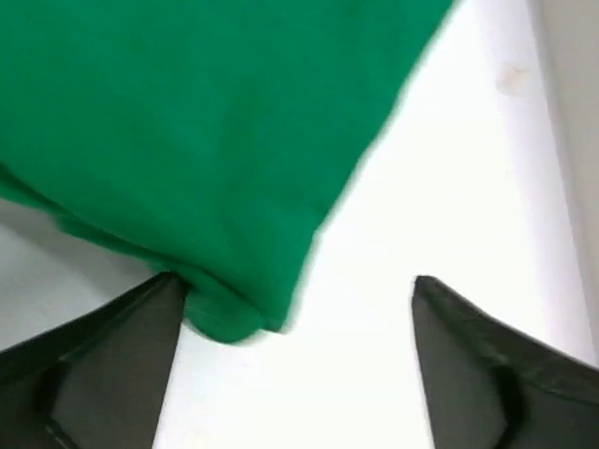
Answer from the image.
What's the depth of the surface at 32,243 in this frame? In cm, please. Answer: 16.7 centimeters.
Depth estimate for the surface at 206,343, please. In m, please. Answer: 0.220 meters.
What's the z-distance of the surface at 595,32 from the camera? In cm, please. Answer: 37.4 centimeters.
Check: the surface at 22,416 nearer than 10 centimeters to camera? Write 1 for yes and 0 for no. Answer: 1
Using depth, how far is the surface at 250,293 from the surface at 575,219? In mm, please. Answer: 410 millimeters.
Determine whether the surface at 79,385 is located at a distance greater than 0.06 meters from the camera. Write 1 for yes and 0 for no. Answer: 1
